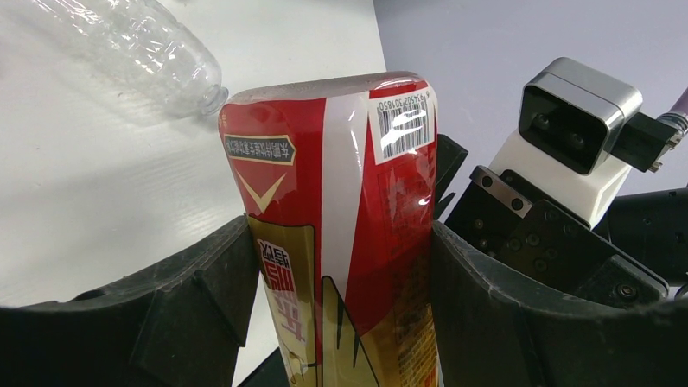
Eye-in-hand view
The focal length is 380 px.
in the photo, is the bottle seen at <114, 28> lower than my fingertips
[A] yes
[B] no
[B]
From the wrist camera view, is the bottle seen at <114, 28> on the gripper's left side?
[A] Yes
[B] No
[A]
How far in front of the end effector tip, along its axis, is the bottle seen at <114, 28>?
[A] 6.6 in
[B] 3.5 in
[A]
